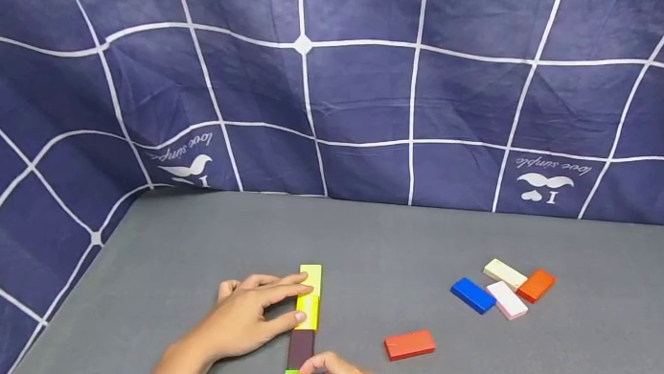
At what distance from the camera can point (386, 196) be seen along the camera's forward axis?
765 mm

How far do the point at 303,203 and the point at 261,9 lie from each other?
33.7 cm

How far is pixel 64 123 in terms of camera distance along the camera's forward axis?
61.8 cm

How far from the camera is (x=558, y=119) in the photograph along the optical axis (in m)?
0.617

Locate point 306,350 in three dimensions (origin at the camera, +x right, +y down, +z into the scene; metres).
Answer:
(-0.032, 0.225, 0.527)

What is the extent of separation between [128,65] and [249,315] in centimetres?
36.3

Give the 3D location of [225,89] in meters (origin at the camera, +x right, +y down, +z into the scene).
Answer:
(-0.151, -0.153, 0.697)

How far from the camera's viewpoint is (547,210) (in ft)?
2.455

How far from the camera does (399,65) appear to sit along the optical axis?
2.074ft

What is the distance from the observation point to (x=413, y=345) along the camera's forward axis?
0.519 metres

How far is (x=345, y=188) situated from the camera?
768mm

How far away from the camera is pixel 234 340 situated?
19.74 inches

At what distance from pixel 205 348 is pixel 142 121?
0.345 m

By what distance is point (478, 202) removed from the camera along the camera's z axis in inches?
29.98

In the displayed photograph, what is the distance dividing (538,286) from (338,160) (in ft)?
1.232

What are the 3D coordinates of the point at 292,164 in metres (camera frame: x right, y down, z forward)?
(-0.066, -0.041, 0.783)

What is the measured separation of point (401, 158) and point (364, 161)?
0.060m
